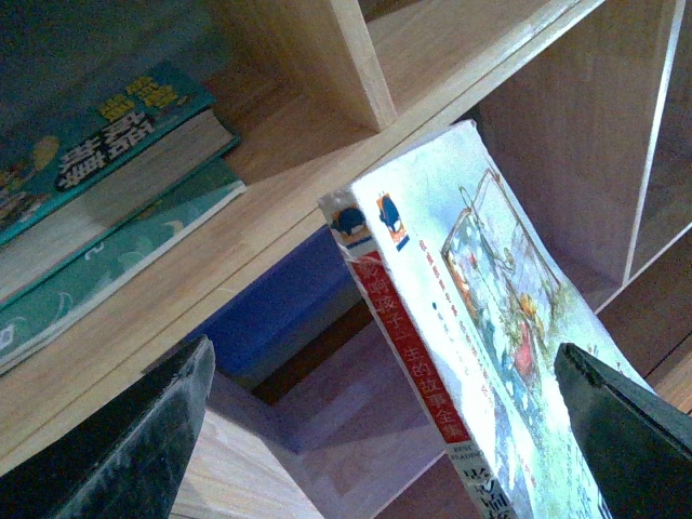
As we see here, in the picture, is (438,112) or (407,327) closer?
(407,327)

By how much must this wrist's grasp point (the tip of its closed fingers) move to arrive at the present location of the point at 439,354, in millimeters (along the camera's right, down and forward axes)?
(16, 2, 14)

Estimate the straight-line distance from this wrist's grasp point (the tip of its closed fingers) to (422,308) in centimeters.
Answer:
2.2

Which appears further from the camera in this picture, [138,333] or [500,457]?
[138,333]

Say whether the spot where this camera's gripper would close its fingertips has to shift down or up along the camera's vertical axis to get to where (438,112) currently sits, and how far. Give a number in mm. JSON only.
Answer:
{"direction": "up", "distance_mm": 134}

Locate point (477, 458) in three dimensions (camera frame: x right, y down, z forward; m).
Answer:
(0.036, 0.053, 0.117)

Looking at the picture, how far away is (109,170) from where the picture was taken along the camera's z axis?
312 mm

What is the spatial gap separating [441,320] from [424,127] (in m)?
0.23

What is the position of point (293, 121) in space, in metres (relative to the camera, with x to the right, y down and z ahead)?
(-0.042, -0.117, 0.350)

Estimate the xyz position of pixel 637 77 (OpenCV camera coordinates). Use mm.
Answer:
(293, -189, 430)

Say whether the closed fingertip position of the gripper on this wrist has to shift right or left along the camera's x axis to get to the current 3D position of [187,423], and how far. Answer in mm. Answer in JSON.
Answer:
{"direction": "left", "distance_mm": 41}

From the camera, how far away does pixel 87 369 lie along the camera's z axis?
273 mm

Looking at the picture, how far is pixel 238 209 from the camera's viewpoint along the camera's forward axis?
0.997 ft

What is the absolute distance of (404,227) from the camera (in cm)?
12.4

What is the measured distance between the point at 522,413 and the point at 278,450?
65.1 cm

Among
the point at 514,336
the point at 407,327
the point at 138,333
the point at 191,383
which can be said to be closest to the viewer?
the point at 191,383

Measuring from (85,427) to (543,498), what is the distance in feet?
0.43

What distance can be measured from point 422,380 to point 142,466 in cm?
7.0

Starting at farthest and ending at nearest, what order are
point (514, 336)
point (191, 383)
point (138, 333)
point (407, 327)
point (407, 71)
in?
point (407, 71), point (138, 333), point (514, 336), point (407, 327), point (191, 383)

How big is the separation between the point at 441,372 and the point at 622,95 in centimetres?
48.5

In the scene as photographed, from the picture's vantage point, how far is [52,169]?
0.36m

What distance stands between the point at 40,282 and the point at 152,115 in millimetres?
158

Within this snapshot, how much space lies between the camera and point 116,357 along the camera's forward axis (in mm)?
278

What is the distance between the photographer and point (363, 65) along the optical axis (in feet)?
0.85

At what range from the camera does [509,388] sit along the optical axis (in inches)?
5.69

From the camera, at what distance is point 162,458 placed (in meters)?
0.08

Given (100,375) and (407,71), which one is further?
(407,71)
